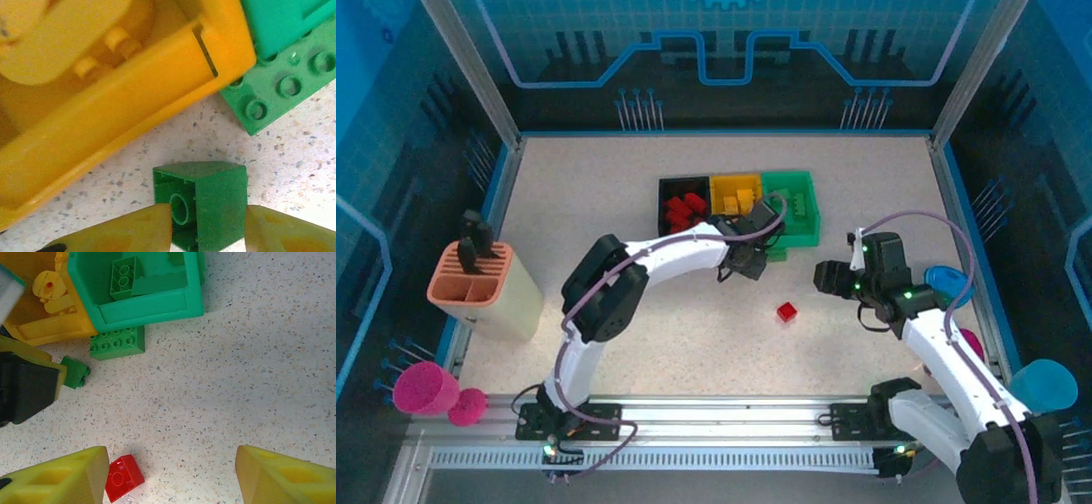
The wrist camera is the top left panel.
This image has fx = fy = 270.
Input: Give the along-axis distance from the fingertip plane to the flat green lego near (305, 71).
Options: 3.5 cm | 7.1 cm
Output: 3.5 cm
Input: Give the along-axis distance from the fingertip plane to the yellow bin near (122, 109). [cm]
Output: 1.3 cm
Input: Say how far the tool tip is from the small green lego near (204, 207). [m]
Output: 0.006 m
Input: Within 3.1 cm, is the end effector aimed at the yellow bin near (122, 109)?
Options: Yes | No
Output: No
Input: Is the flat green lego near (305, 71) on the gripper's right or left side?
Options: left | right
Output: right
